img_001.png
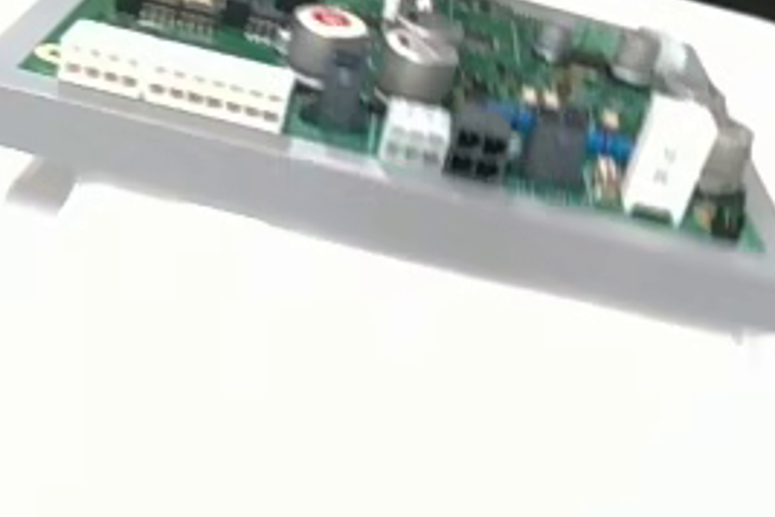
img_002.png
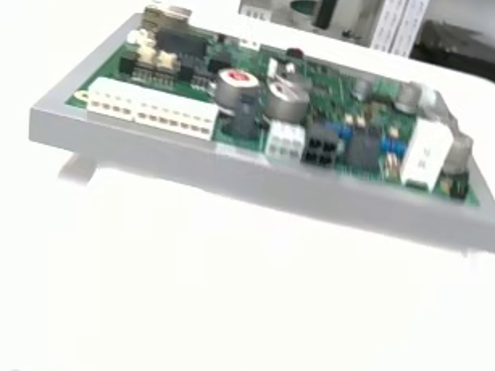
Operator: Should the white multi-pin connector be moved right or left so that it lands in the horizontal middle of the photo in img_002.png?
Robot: right
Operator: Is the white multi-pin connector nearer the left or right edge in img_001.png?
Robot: left
